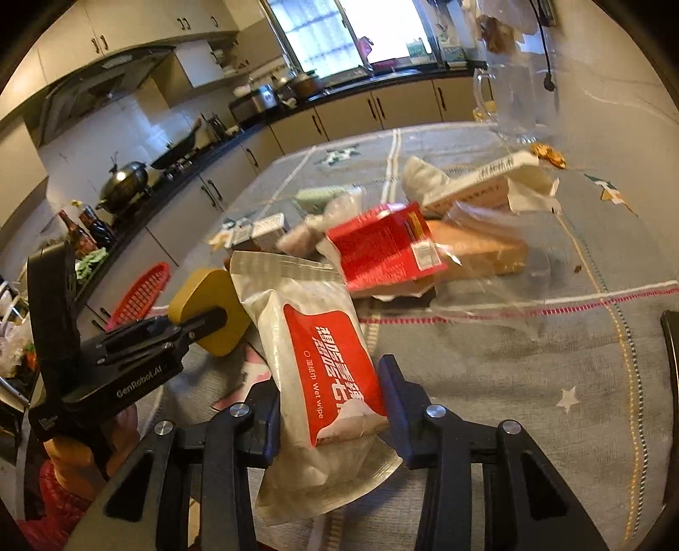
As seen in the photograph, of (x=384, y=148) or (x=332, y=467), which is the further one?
(x=384, y=148)

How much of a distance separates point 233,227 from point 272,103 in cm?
157.8

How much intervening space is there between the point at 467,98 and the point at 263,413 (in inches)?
64.67

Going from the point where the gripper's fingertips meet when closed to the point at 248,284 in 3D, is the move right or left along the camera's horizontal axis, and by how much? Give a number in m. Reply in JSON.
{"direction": "left", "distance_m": 0.039}

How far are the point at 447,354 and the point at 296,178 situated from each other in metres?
0.44

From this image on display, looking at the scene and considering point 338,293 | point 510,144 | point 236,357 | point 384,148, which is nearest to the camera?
point 338,293

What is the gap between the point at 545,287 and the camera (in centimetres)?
15.5

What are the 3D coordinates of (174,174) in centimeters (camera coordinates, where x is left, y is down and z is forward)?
(80.7, -59.6, 102.8)

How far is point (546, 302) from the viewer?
14.7cm

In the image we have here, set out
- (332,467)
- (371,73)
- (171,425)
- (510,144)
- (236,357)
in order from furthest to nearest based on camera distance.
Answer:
(371,73) > (510,144) > (236,357) > (332,467) > (171,425)

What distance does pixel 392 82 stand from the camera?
3.565 feet

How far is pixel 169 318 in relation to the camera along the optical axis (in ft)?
0.61

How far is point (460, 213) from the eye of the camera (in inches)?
5.58

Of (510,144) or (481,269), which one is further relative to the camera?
(510,144)

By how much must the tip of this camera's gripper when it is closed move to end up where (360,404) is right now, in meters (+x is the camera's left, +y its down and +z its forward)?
(-0.009, 0.008, -0.033)

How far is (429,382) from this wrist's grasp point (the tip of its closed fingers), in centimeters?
6.5

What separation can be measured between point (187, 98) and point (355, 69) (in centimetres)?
128.2

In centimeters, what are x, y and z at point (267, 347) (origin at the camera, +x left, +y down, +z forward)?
(2.6, 2.1, 9.6)

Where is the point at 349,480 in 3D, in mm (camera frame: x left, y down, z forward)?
(-7, 83, 93)

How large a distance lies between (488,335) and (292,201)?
13.78 inches

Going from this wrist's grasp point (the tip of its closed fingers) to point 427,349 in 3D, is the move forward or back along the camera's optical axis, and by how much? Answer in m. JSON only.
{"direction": "forward", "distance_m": 0.036}

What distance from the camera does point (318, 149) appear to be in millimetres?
570

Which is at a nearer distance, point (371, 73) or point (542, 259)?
point (542, 259)

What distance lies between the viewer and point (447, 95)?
3.397 ft

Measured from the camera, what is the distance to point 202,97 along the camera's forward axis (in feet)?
4.75

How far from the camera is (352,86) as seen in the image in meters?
1.27

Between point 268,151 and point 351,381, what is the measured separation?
1.74 meters
